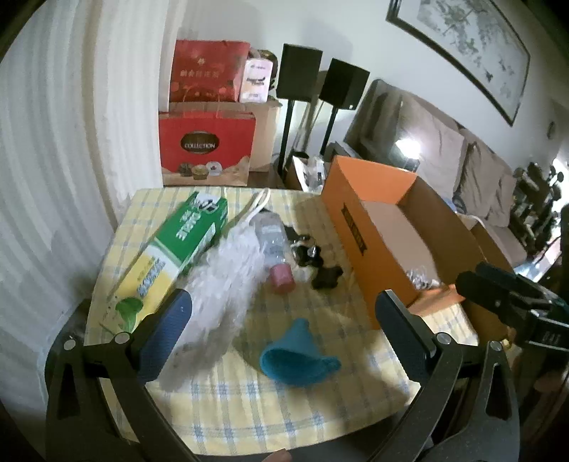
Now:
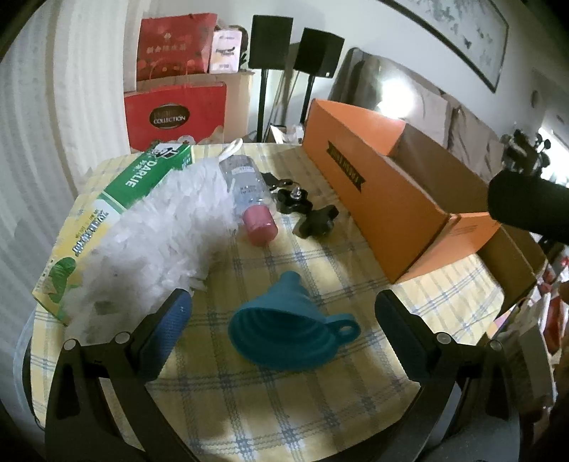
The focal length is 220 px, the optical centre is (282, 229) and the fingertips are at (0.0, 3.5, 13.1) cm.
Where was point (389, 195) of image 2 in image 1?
[382, 267]
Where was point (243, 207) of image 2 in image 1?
[270, 264]
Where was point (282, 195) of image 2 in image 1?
[301, 251]
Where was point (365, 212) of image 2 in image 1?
[364, 272]
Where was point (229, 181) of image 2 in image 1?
[262, 243]
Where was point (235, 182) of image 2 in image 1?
[267, 244]
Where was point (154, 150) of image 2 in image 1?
[196, 200]
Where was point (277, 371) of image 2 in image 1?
[286, 384]
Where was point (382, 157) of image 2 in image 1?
[380, 233]
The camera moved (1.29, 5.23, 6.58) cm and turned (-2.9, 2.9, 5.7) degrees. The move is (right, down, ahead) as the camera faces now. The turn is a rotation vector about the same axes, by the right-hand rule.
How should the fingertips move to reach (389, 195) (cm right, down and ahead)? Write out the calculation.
Match in image 1: (382, 267)
Lens distortion: too large to triangulate
Estimated depth: about 18.1 cm
Right of the camera: about 9.7 cm
Down from the camera: about -3.0 cm
Offset = (right, down, depth) - fingertips = (9.7, -3.0, 18.1) - (0.0, 3.5, 13.1) = (9.7, -6.5, 5.0) cm
If I closed now, would that point be between the fingertips? no
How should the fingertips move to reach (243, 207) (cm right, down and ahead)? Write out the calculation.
Match in image 1: (270, 264)
Lens distortion: small
Without the rotation = (270, 264) rotated by (2.9, -2.9, -5.7) degrees = (262, 254)
Shift in y = 254 - 207 = 47 px
Pixels from centre = 254 - 229 = 25 px
Depth = (focal length * move down - pixels from centre * move ahead) / shift = (220 * 5.23 - 25 * 6.58) / 47 = (1150.6 - 164.5) / 47 = 986.1 / 47 = 21.0 cm
Right of the camera = (x - centre x) * depth / focal length = (243 - 282) * 21.0 / 220 = -3.7 cm
Down from the camera = (y - centre y) * depth / focal length = (207 - 229) * 21.0 / 220 = -2.1 cm
Offset = (right, down, depth) - fingertips = (-3.7, -2.1, 21.0) - (0.0, 3.5, 13.1) = (-3.7, -5.6, 7.9) cm
If I closed now, would that point be between the fingertips? no
